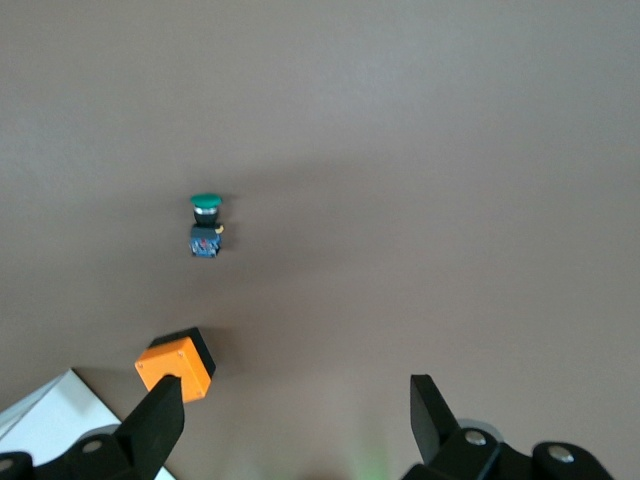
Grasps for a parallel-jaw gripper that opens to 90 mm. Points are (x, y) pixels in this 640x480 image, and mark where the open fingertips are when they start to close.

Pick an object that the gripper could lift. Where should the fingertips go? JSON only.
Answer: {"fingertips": [[187, 222], [231, 226]]}

